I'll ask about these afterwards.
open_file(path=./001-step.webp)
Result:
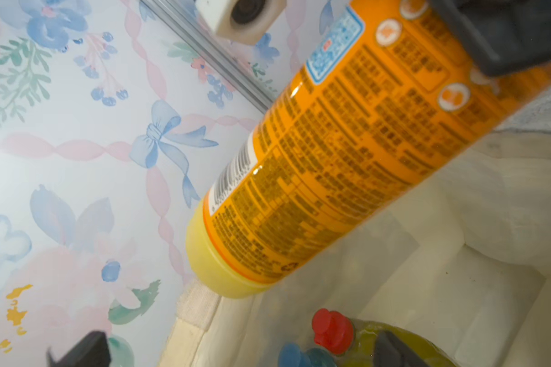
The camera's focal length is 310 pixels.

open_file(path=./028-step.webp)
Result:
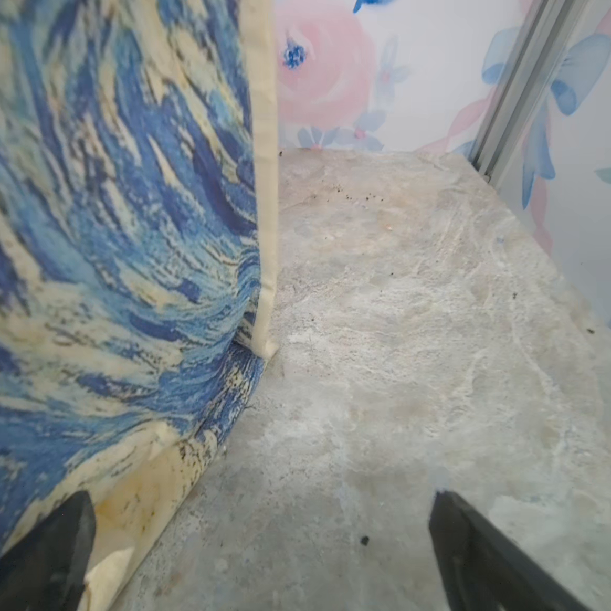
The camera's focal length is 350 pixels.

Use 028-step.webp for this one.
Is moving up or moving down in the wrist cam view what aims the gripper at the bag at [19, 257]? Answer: up
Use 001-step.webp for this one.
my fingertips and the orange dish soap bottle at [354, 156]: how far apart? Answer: about 64 mm
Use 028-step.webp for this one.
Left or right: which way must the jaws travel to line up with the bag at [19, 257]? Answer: left
